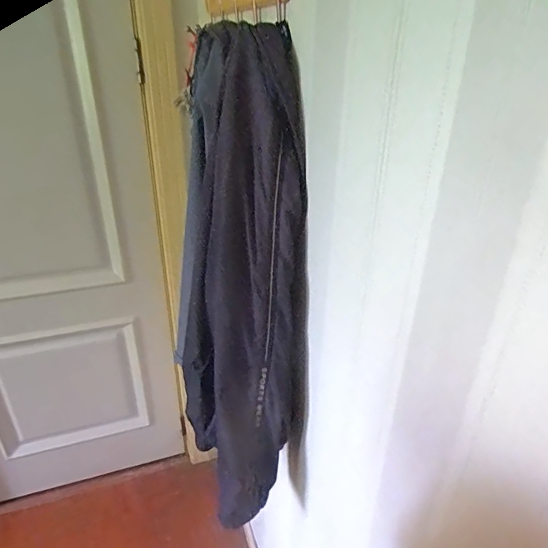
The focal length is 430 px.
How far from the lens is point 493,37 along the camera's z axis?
30.7cm

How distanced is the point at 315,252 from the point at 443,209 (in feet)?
0.868

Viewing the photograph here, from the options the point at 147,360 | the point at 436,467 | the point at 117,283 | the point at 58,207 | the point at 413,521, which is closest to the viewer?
the point at 436,467

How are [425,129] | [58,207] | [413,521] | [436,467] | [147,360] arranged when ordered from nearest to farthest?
1. [425,129]
2. [436,467]
3. [413,521]
4. [58,207]
5. [147,360]

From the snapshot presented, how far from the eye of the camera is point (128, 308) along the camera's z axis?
138.7cm

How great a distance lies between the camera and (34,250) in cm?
116.8

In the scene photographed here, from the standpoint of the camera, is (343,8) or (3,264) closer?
(343,8)

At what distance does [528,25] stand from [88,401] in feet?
5.296

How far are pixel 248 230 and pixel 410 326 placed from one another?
27.3 cm

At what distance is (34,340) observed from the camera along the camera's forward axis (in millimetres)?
1345

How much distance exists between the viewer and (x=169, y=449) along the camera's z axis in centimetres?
170.1

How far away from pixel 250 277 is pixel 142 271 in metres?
0.819

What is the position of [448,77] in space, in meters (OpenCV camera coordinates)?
(0.136, -0.152, 0.333)

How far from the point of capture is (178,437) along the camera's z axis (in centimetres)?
168.3

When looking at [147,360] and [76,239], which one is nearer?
[76,239]

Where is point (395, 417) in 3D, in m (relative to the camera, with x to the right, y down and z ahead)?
(0.138, 0.162, 0.486)

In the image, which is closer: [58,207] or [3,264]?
[58,207]

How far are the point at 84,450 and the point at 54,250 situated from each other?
0.833 m

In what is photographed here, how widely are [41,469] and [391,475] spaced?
4.978 feet

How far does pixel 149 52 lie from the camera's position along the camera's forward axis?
1.016 m

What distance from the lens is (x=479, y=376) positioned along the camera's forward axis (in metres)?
0.348

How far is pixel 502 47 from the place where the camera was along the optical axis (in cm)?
30.8

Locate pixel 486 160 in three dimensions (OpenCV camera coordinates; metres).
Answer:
(0.169, -0.090, 0.341)
